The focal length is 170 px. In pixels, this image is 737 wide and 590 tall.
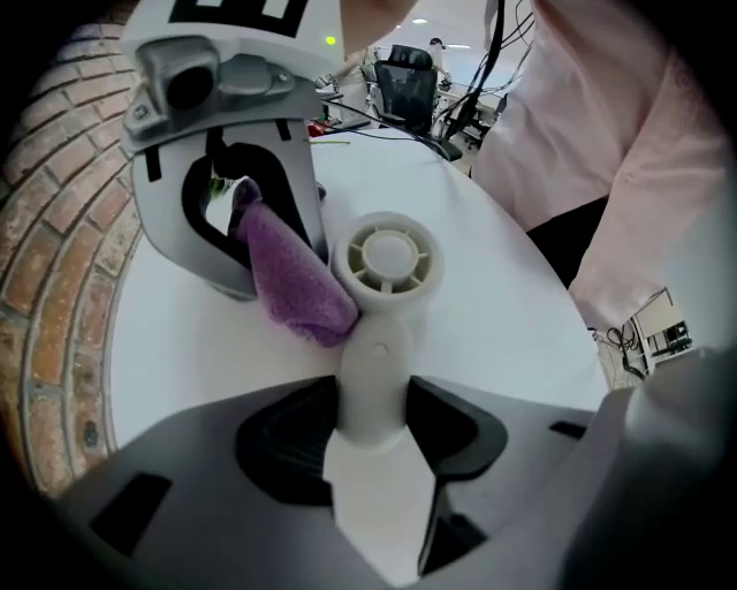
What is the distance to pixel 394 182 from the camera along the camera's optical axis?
202 millimetres

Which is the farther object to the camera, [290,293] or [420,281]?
[420,281]

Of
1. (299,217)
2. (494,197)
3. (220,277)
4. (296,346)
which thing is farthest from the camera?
(494,197)

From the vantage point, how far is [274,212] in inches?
3.23

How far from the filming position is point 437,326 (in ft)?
0.404

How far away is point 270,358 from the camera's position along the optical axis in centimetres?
11.1

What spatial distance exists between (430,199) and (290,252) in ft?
0.604

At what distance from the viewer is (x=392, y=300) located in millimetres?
94

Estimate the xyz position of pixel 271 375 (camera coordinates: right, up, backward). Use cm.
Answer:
(-7.1, -5.9, -10.6)

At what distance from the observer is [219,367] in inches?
4.10

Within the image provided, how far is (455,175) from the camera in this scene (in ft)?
0.727

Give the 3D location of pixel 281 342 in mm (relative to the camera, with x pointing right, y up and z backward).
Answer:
(-66, -37, -116)

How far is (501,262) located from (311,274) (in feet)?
0.596

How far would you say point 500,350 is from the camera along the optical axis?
11.4 centimetres

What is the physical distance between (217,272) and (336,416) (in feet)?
0.315

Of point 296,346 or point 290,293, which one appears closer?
point 290,293

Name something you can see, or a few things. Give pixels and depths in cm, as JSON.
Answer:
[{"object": "small white handheld fan", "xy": [389, 256], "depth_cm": 10.2}]

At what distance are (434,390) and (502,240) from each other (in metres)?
0.189
